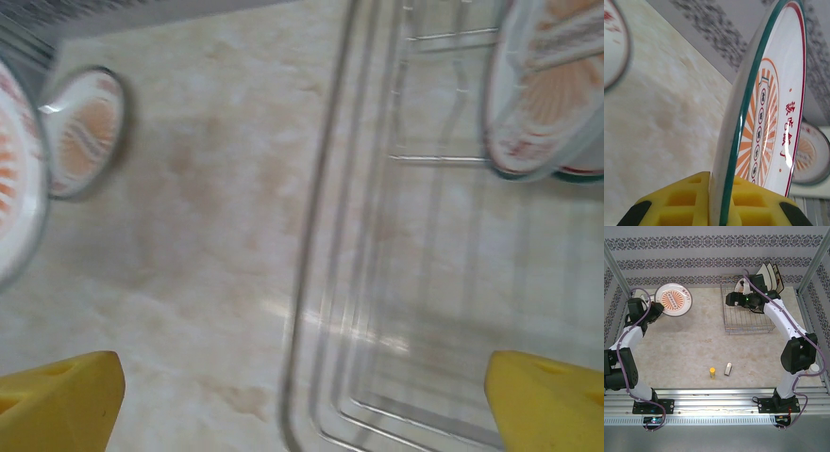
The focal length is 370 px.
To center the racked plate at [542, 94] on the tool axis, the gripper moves 14.4 cm to the right and 5.0 cm up.
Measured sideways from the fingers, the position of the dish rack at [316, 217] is 1.4 cm to the right.
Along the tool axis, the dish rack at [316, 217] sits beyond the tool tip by 25.0 cm.
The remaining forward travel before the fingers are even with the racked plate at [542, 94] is 16.4 cm.
